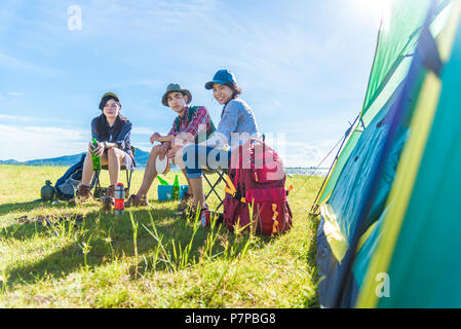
Depth ordering question: the red backpack near (257, 190) in front of the red thermos relative to the camera?
(A) Yes
(B) No
A
Depth estimate for the blue cap near (221, 78), please.
(A) 0.69 meters
(B) 1.36 meters
(C) 2.65 meters
C
How far are the spot at pixel (376, 278) and the red backpack near (257, 190) from each other?
(A) 1.98 meters
(B) 1.10 meters
B
Say the depth of the spot at pixel (435, 177).
(A) 1.21 meters
(B) 0.82 meters
(C) 1.78 meters
A
How far does the camera sit from the spot at pixel (376, 278)?
(A) 0.77 meters
(B) 1.23 meters
B
Report the depth value at the spot at pixel (424, 180).
(A) 1.22 meters
(B) 2.19 meters
A
does the spot at pixel (459, 190) exceed 2 meters in distance from the camera
(A) Yes
(B) No
B
